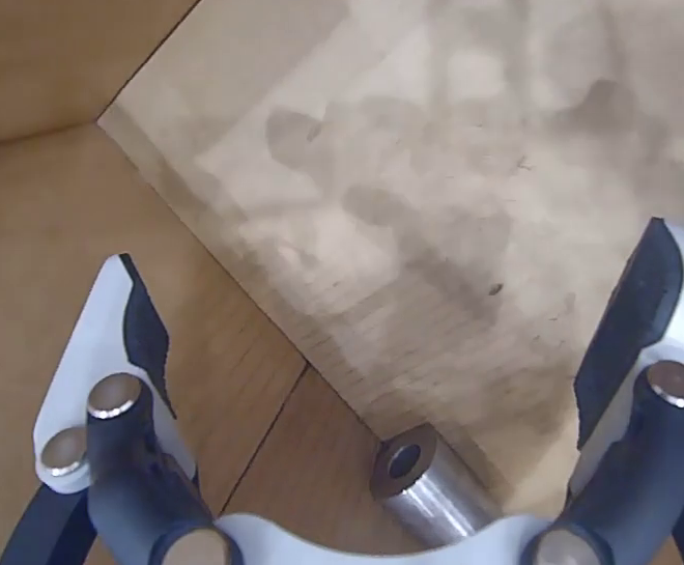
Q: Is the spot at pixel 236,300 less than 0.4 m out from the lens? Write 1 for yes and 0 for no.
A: 1
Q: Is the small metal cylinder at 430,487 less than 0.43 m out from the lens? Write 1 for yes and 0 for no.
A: 1
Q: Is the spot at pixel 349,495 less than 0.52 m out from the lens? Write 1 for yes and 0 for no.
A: 1
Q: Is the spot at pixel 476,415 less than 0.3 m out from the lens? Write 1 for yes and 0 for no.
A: 1
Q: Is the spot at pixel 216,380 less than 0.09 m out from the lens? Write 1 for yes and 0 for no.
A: 0
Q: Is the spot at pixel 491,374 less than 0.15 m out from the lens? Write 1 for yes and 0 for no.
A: 0
